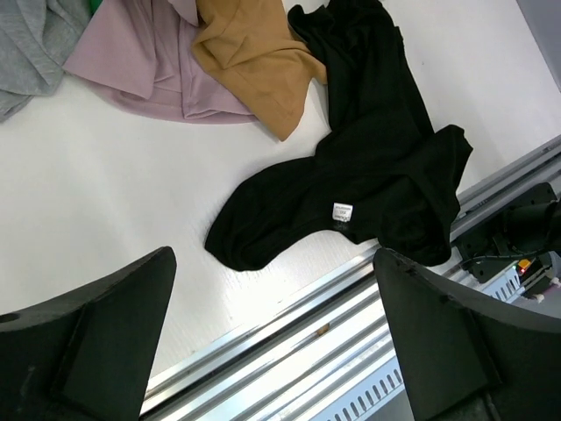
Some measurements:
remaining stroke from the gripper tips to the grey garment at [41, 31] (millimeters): 244
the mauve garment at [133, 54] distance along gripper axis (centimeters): 25
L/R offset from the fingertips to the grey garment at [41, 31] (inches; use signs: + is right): -9
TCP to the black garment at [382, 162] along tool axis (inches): 8
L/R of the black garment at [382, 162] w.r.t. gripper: right
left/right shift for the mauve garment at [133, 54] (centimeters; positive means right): -14
